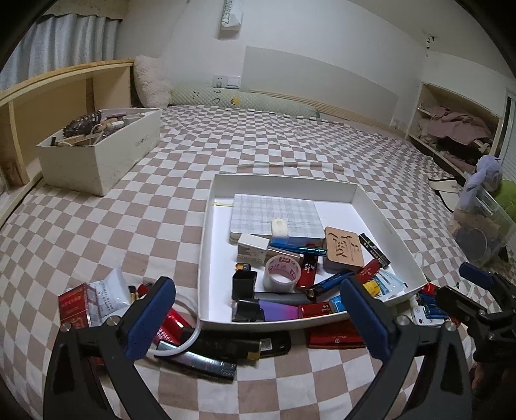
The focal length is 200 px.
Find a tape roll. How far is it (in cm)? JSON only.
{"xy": [282, 272], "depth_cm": 25.7}
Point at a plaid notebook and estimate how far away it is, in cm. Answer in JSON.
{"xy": [273, 216], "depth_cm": 31.8}
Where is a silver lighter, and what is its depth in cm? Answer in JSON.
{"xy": [200, 362], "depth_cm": 14.6}
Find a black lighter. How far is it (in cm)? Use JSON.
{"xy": [245, 345], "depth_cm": 16.4}
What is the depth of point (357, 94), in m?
1.04
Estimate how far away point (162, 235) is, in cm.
28.2
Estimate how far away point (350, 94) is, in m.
1.05
